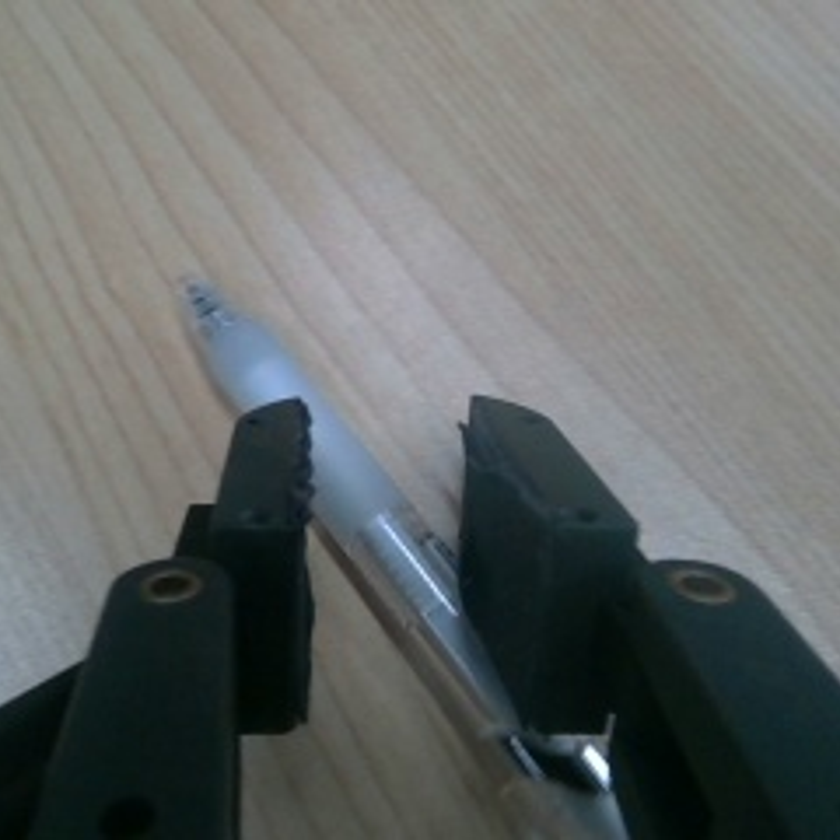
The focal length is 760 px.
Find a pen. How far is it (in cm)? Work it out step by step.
Location: (397, 554)
Endpoints: (356, 587), (433, 533)
Span in pixels = √((433 − 356)² + (587 − 533)²) = 94 px
Real span ≈ 1.4 cm
Depth = focal length × real span ÷ span in pixels = 760 × 1.4 ÷ 94 = 11.3 cm
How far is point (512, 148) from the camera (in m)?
0.14
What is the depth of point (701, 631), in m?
0.06
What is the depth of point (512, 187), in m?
0.13
